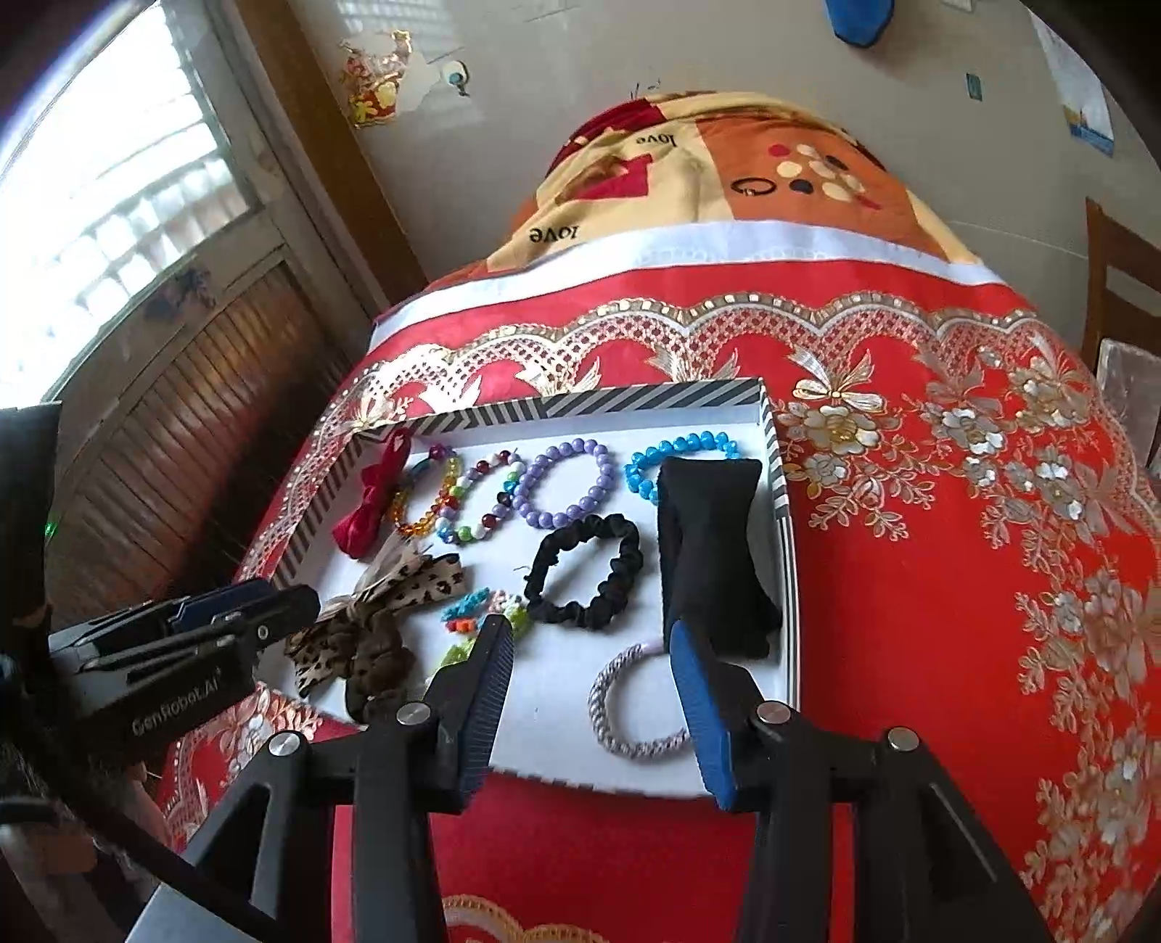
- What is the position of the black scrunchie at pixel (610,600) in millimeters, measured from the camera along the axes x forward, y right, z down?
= 215, 13, 42
